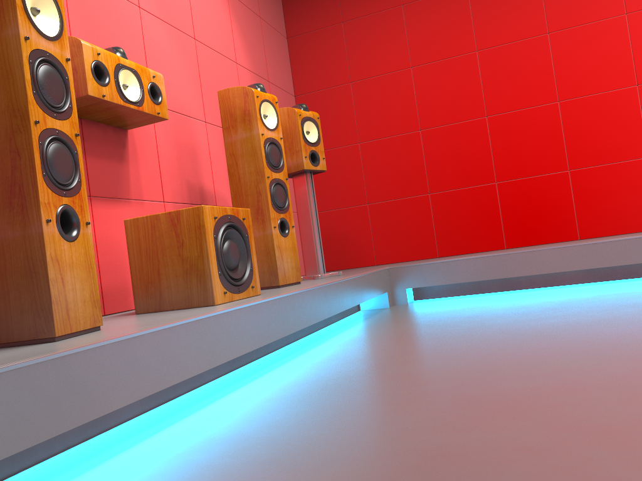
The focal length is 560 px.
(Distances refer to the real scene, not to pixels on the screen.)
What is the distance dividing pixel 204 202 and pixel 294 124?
70 centimetres

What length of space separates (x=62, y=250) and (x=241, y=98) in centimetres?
157

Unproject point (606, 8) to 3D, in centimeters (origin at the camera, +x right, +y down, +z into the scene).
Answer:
(198, -161, 386)

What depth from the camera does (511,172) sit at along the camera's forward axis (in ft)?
13.4

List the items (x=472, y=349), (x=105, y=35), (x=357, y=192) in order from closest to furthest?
(x=472, y=349), (x=105, y=35), (x=357, y=192)

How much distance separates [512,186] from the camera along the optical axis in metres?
4.09

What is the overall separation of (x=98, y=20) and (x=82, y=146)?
2.08 feet

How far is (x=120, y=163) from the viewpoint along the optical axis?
2.51 meters

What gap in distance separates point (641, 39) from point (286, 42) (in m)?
2.64

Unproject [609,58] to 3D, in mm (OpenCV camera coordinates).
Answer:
(1998, -1263, 3856)

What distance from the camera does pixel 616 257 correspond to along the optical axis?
315 cm

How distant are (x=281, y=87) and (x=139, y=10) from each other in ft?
5.70

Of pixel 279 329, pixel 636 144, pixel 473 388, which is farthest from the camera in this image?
pixel 636 144

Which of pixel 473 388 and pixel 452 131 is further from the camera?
pixel 452 131

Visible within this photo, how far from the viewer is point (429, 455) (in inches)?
38.1

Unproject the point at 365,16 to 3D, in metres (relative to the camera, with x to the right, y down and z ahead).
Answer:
(0.35, -1.80, 4.46)

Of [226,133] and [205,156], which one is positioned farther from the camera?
[205,156]

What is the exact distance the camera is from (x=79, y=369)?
1.13m

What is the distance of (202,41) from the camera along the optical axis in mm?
3359

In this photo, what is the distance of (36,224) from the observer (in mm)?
1367

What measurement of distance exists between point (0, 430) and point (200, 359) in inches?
24.2

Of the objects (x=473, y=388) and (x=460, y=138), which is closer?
(x=473, y=388)

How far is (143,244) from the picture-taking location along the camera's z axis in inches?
81.1
